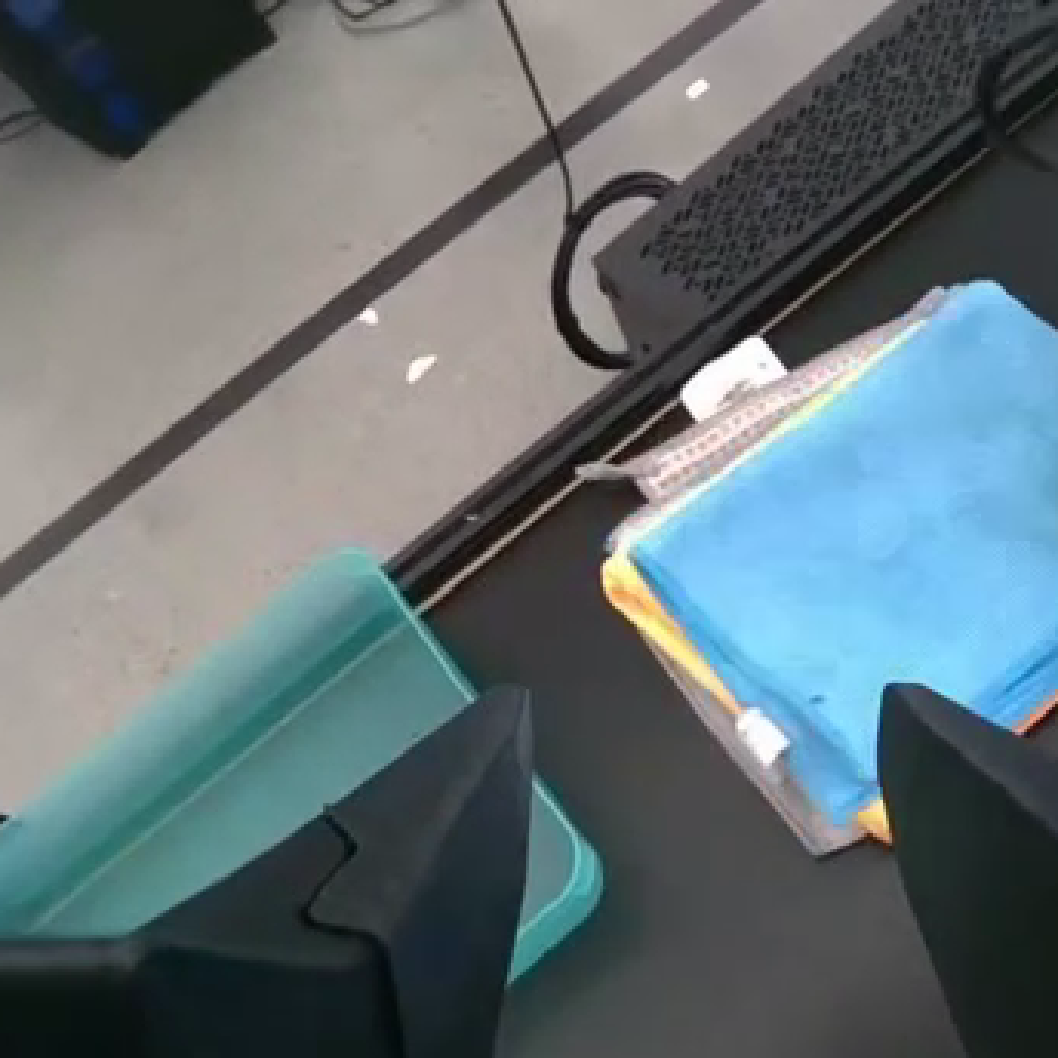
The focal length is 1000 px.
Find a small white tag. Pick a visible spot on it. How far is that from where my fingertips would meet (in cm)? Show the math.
Where the fingertips would meet: at (712, 737), depth ≈ 11.0 cm
Small white tag: at (745, 367), depth ≈ 48.8 cm
Forward = object depth − fingertip depth = 48.8 − 11.0 = 37.8 cm
Right of the fingertips ≈ 5.1 cm
Down from the fingertips ≈ -11.5 cm
Distance = √(forward² + right² + down²) = √(37.8² + 5.1² + (-11.5)²) = 39.8 cm
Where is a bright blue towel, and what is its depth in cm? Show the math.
Pixel: (896, 555)
Edges: (833, 403), (1056, 690)
Size in pixels = √((1056 − 833)² + (690 − 403)²) = 363 px
True size ≈ 14.6 cm
Distance = focal length × true size / size in pixels = 1000 × 14.6 / 363 = 40.2 cm
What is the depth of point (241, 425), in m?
1.77
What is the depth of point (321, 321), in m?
1.82
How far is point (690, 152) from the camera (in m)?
1.78
